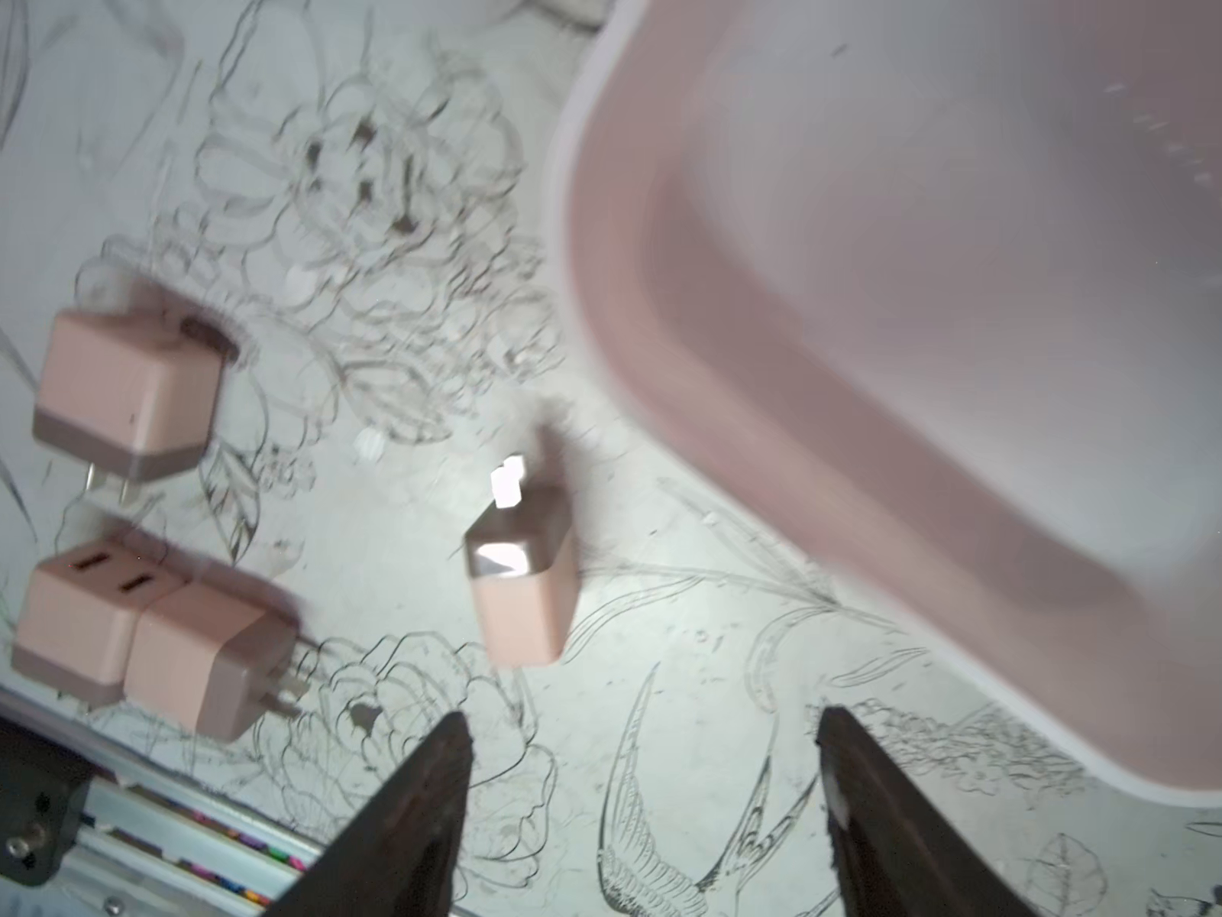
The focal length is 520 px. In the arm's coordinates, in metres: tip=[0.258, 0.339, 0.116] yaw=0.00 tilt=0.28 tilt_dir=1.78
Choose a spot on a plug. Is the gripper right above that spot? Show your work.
Plug: at (88, 590)
Spot straight below the gripper: (665, 535)
Error right in the picture ≈ -0.211 m
Error up in the picture ≈ -0.016 m
Picture right, in the arm's axes = (cos(yaw), sin(yaw)) = (cos(0.00), sin(0.00)) = (1.000, 0.000)
Picture up, in the arm's axes = (-sin(yaw), cos(yaw)) = (0.000, 1.000)
Move = error right * picture right + error up * picture up = -0.211 * (1.000, 0.000) + (-0.016) * (0.000, 1.000) = (-0.211, -0.016) m
New position = tip + move = (0.258, 0.339) + (-0.211, -0.016) = (0.047, 0.323) m
Distance to move = sqrt((-0.211)^2 + (-0.016)^2) = 0.212 m
Lined up (within 0.02 m)? 0.212 >= 0.02, so no
